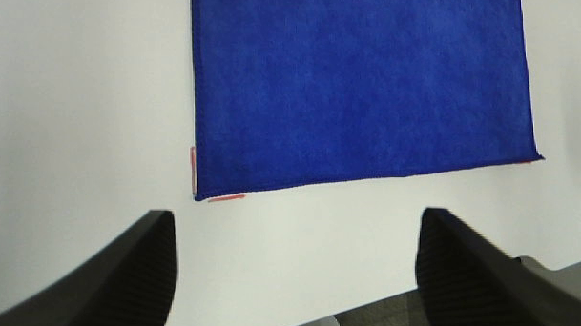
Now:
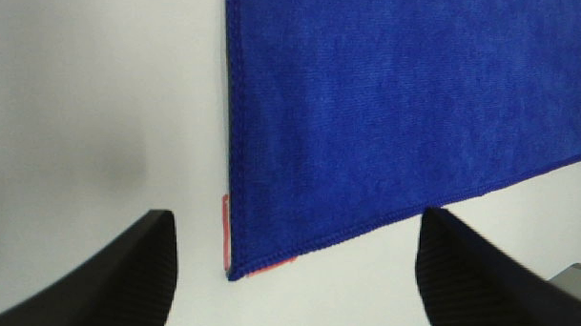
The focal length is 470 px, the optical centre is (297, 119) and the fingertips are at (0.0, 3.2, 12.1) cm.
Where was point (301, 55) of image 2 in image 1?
[242, 65]
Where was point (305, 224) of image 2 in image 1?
[250, 173]
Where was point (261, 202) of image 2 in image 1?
[217, 153]
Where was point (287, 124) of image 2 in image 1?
[234, 106]
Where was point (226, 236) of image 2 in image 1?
[193, 173]
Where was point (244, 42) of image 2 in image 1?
[203, 56]
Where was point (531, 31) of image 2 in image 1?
[438, 60]
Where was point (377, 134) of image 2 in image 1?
[303, 120]
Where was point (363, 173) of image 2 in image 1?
[294, 145]
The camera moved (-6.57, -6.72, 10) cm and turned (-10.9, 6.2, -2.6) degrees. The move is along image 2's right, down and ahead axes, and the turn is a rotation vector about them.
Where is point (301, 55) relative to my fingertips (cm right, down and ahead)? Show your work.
In image 1: (242, 65)
Lens distortion: small
Without the rotation = (242, 65) rotated by (10.9, -6.2, 2.6) degrees = (191, -35)
Shift in x = 191 - 301 = -110 px
Pixels from centre = 191 - 297 = -106 px
Depth = (focal length * move right - pixels from centre * move ahead) / shift = (470 * (-6.57) - (-106) * 10) / (-110) = (-3087.9 - (-1060)) / (-110) = -2027.9 / (-110) = 18.4 cm
Right of the camera = (x - centre x) * depth / focal length = (301 - 297) * 18.4 / 470 = 0.2 cm
Down from the camera = (y - centre y) * depth / focal length = (55 - 119) * 18.4 / 470 = -2.5 cm
Offset = (right, down, depth) - fingertips = (0.2, -2.5, 18.4) - (0.0, 3.2, 12.1) = (0.2, -5.7, 6.3) cm
Between the fingers? no
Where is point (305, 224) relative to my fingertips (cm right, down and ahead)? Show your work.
In image 1: (250, 173)
Lens distortion: small
Without the rotation = (250, 173) rotated by (10.9, -6.2, 2.6) degrees = (198, 80)
Shift in y = 80 - 224 = -144 px
Pixels from centre = 80 - 119 = -39 px
Depth = (focal length * move down - pixels from centre * move ahead) / shift = (470 * (-6.72) - (-39) * 10) / (-144) = (-3158.4 - (-390)) / (-144) = -2768.4 / (-144) = 19.2 cm
Right of the camera = (x - centre x) * depth / focal length = (305 - 297) * 19.2 / 470 = 0.3 cm
Down from the camera = (y - centre y) * depth / focal length = (224 - 119) * 19.2 / 470 = 4.3 cm
Offset = (right, down, depth) - fingertips = (0.3, 4.3, 19.2) - (0.0, 3.2, 12.1) = (0.3, 1.1, 7.1) cm
Between the fingers? no
